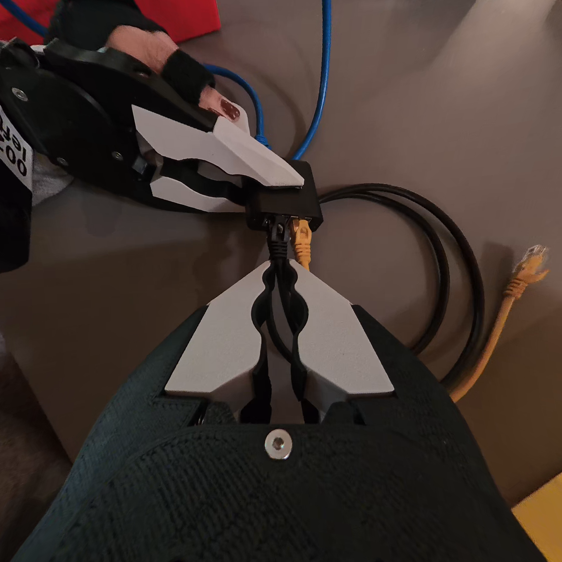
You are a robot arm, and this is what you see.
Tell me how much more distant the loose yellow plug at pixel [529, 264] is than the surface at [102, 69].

Looks like 63 mm.

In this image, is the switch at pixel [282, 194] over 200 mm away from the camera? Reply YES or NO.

NO

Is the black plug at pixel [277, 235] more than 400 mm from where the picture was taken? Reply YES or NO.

NO

